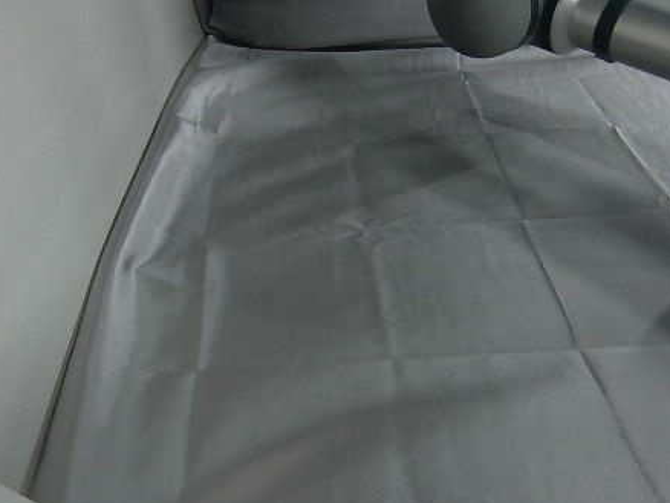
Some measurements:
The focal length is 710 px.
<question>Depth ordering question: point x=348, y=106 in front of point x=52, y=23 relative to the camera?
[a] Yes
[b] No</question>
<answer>b</answer>
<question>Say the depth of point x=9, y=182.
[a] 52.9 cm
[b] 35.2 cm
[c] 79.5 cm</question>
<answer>a</answer>
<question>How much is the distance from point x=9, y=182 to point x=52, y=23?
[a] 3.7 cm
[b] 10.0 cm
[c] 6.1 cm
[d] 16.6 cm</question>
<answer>d</answer>
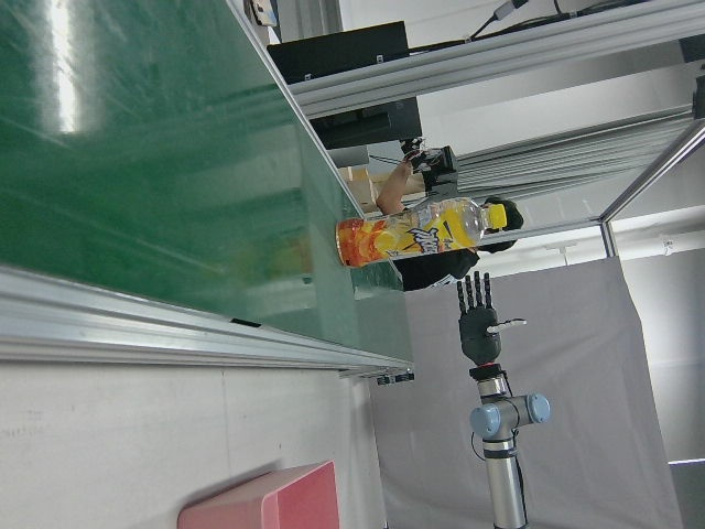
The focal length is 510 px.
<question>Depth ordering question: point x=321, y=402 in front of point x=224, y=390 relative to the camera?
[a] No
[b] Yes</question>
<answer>a</answer>
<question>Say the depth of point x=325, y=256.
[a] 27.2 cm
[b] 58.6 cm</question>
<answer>b</answer>
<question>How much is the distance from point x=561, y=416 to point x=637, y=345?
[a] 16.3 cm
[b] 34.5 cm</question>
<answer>b</answer>
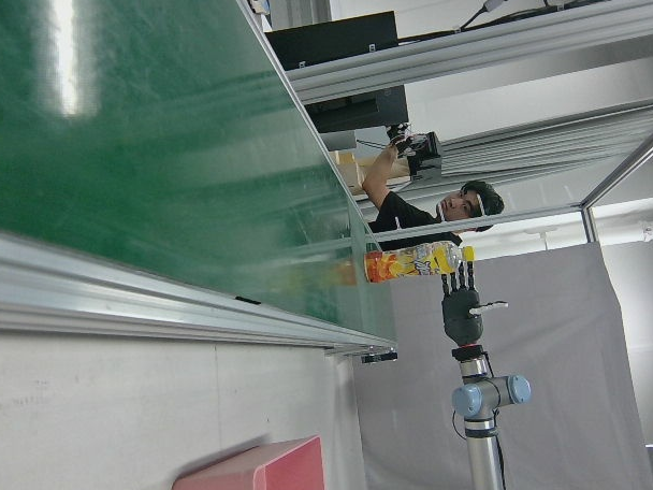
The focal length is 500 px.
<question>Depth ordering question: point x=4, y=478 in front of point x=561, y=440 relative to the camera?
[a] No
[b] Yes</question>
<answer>b</answer>
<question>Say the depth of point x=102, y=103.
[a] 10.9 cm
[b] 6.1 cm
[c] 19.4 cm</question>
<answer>c</answer>
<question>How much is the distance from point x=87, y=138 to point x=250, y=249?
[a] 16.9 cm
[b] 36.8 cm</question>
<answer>a</answer>
